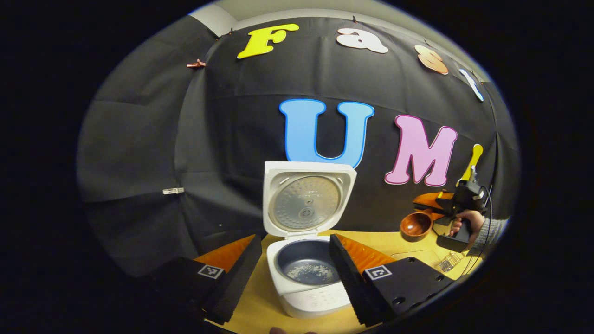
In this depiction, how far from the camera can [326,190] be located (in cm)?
38.1

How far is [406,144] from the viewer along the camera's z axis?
0.432 metres

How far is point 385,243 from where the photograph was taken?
0.508m

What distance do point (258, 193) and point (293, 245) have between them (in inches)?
13.17

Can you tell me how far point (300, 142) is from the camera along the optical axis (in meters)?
0.521

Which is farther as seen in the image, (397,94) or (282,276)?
(397,94)

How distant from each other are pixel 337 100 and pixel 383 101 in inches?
6.99

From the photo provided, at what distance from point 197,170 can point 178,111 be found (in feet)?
1.093

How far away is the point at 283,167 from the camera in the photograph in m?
0.315

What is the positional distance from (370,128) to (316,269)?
1.870 feet

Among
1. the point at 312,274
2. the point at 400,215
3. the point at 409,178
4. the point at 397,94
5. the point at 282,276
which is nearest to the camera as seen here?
the point at 282,276

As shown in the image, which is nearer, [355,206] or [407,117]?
[407,117]

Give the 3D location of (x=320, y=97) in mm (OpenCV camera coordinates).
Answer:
(86, -291, 463)

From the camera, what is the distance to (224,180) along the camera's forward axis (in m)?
0.647

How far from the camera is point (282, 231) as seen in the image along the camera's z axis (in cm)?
40.2

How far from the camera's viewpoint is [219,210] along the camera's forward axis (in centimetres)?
65.3

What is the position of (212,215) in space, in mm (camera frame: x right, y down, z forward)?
(-425, 268, 637)
